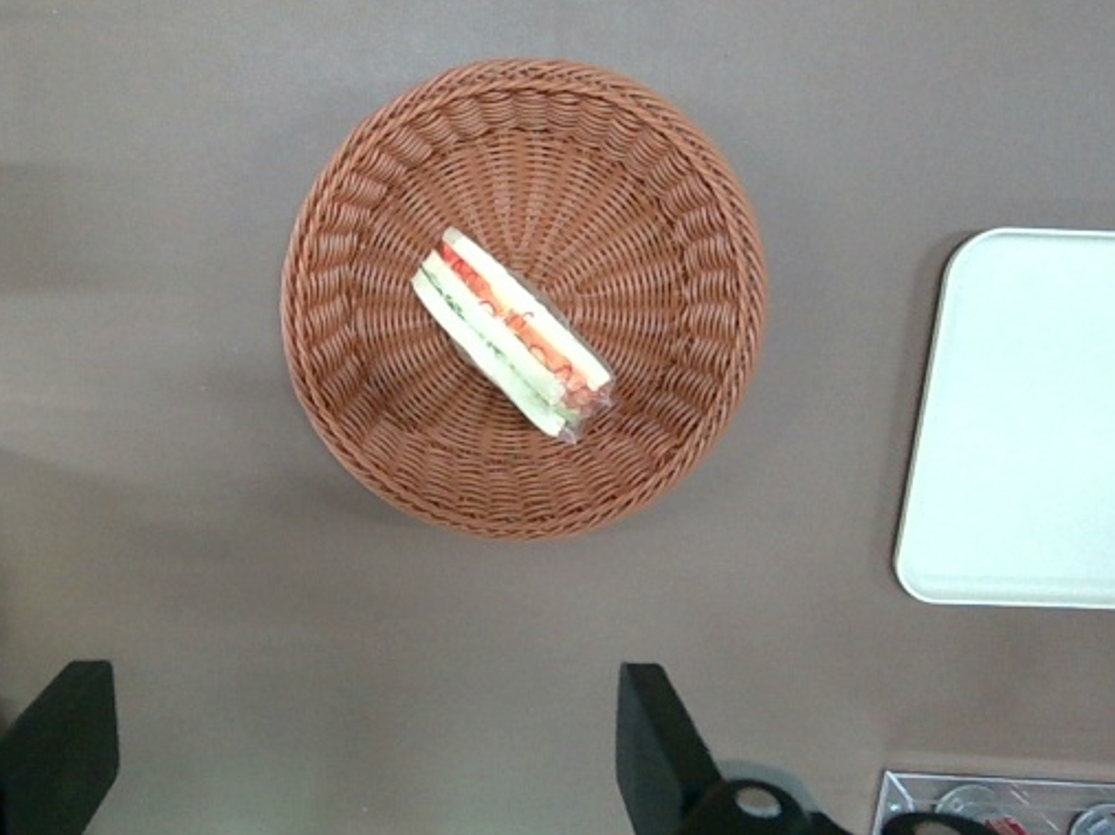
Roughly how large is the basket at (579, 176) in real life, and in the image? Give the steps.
True size: about 29.0 cm
Edge pixels: (282, 298), (764, 298)
Apparent size = 764 - 282 = 482 px
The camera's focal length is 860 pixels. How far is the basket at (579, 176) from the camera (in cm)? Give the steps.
Depth = focal length * true size / apparent size = 860 * 29.0 / 482 = 51.7 cm
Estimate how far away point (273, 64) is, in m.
0.535
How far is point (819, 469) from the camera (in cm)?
59.3
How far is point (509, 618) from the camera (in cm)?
62.3
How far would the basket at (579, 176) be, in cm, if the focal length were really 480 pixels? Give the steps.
Depth = focal length * true size / apparent size = 480 * 29.0 / 482 = 28.9 cm
